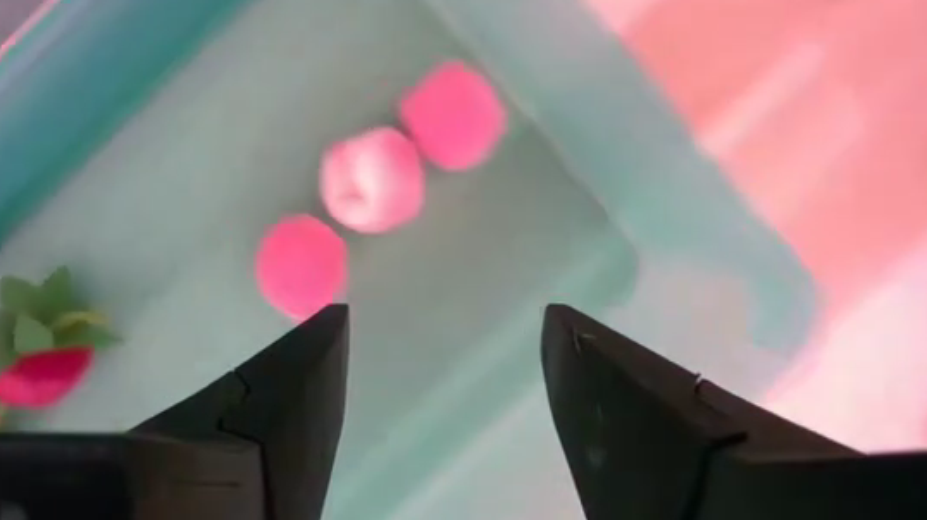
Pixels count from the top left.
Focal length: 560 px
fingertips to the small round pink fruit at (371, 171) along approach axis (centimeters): 6.4
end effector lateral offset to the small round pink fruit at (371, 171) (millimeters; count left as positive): +17
